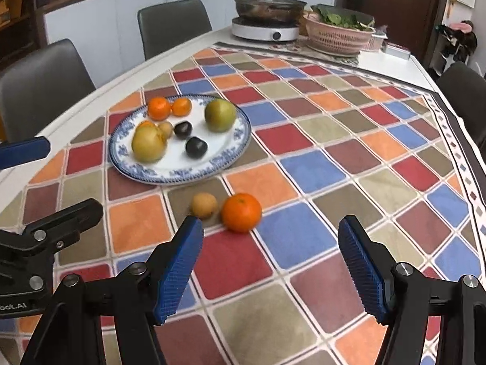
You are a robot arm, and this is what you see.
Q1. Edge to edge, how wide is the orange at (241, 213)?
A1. 1.6 inches

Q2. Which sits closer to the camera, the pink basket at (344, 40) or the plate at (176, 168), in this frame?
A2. the plate

